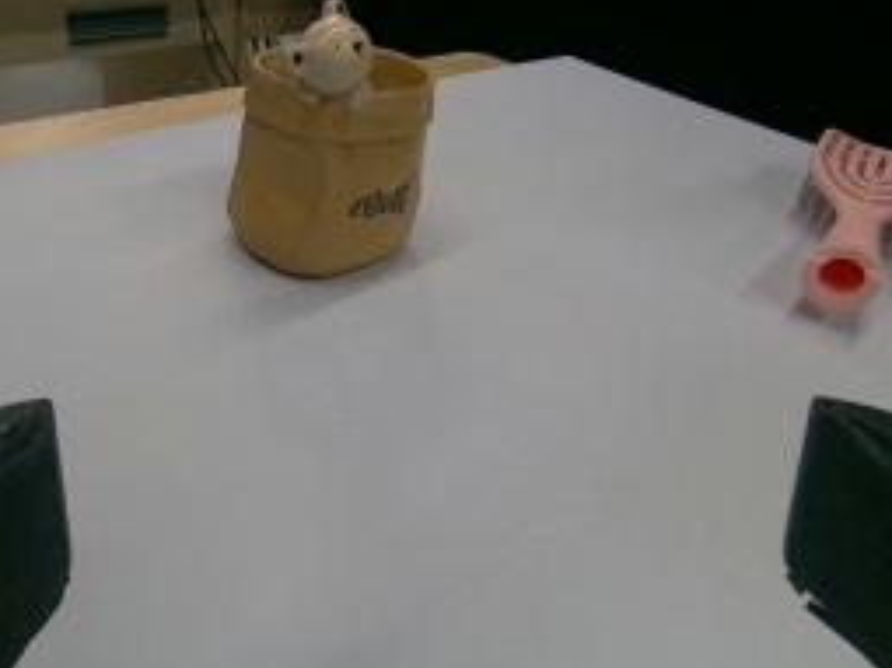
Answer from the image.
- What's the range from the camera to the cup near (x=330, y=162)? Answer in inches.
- around 11.5 inches
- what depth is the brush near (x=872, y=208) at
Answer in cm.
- around 38.3 centimetres
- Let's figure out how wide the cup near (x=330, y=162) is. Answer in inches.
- around 2.9 inches
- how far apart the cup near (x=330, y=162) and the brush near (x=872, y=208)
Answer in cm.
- around 29.0 centimetres
